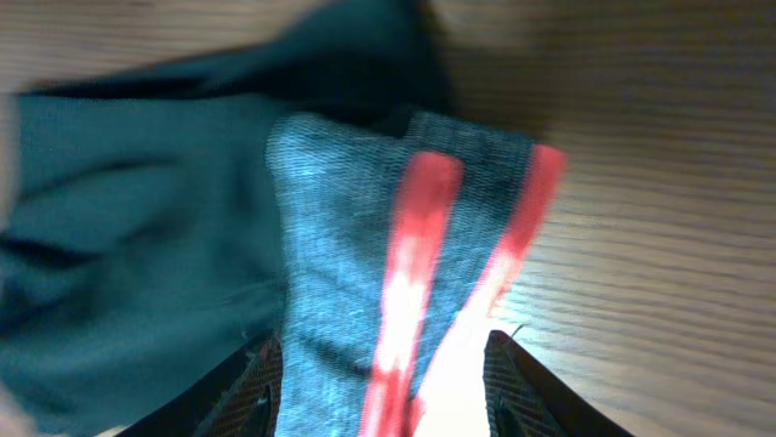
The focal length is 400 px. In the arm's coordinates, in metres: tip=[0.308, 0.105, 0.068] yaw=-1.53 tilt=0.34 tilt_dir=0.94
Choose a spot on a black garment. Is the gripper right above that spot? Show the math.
Black garment: pixel (143, 268)
Going straight down, the gripper lands at: (413, 302)
Error right in the image ~ -0.151 m
Error up in the image ~ -0.017 m, ignoring height (the point only appears above the landing spot because of the viewpoint)
Image right, in the arm's axes = (cos(yaw), sin(yaw)) = (cos(-1.53), sin(-1.53)) = (0.041, -0.999)
Image up, in the arm's axes = (-sin(yaw), cos(yaw)) = (0.999, 0.041)
Move = error right * image right + error up * image up = -0.151 * (0.041, -0.999) + (-0.017) * (0.999, 0.041) = (-0.023, 0.150) m
New position = tip + move = (0.308, 0.105) + (-0.023, 0.150) = (0.285, 0.255) m
Length of the move = sqrt((-0.023)**2 + 0.150**2) = 0.152 m
Lined up (within 0.02 m)? 0.152 >= 0.02, so no
